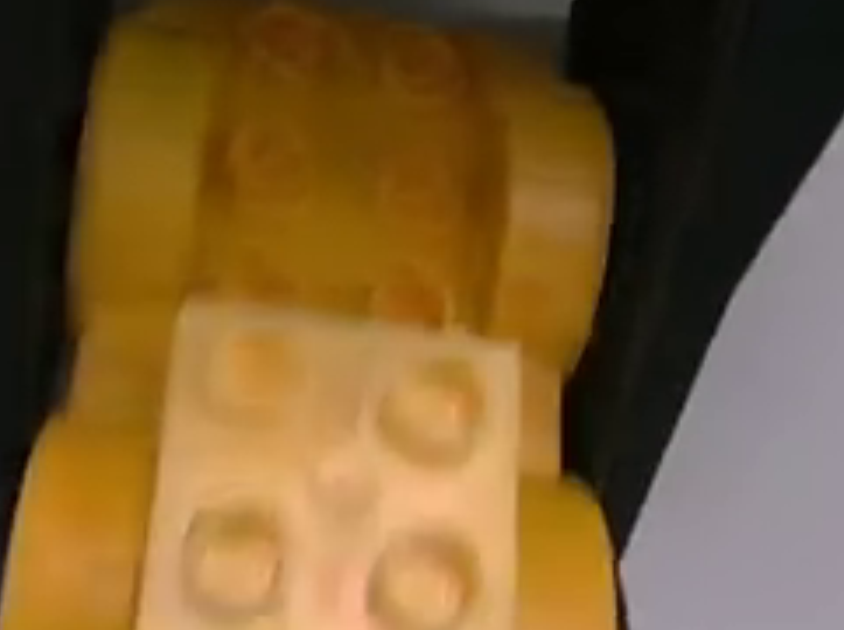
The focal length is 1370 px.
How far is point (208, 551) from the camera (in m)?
0.12
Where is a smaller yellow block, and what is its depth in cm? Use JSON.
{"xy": [337, 463], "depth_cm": 12.3}
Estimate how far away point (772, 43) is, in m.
0.12
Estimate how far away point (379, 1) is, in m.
0.19
